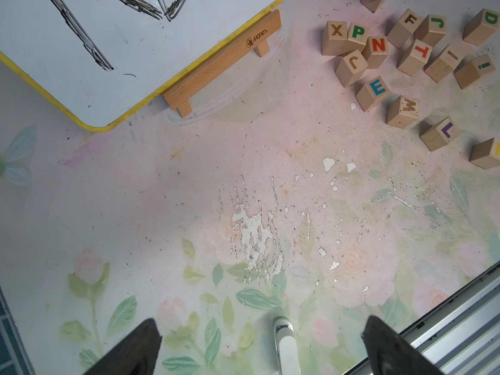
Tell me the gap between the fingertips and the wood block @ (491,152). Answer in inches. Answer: 16.3
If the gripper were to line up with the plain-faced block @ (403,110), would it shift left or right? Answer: right
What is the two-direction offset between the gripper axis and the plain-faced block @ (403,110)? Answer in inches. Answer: 8.2 to the right and 2.4 up
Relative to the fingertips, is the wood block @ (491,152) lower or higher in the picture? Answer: higher
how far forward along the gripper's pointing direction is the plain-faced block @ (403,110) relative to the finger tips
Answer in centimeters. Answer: 26.7
